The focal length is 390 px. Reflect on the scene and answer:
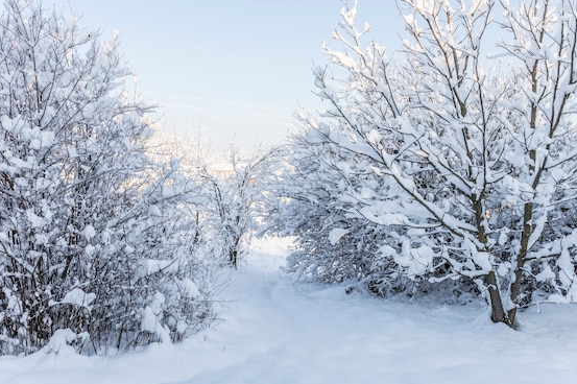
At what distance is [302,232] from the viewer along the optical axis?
31.3ft

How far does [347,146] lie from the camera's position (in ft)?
11.7

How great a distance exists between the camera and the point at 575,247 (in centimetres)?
382

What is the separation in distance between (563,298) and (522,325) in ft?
3.67

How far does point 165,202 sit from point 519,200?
146 inches

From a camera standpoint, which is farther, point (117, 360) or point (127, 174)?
point (127, 174)

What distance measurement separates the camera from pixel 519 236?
18.9 feet

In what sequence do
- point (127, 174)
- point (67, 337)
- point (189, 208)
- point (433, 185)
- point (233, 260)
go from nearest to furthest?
point (67, 337) → point (127, 174) → point (189, 208) → point (433, 185) → point (233, 260)

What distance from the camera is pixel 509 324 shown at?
434 centimetres

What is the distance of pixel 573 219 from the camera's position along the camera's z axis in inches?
222

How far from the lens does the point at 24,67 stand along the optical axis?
3650mm

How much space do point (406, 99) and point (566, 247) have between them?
159 inches

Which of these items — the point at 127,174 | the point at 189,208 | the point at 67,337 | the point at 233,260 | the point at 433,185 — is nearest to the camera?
the point at 67,337

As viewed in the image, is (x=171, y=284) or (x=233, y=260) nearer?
(x=171, y=284)

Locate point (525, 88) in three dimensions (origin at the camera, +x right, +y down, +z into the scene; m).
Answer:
(2.27, -1.00, 3.74)

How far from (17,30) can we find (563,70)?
5097 mm

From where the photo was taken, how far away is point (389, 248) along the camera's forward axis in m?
3.61

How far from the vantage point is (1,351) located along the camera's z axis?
359 cm

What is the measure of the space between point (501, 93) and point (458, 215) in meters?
2.19

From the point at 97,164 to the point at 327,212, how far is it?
5.39 metres

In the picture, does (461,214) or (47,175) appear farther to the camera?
(461,214)

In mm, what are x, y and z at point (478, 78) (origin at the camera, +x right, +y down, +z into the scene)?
(1810, -1080, 3718)

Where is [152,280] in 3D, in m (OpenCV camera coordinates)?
(-1.46, 0.95, 4.22)
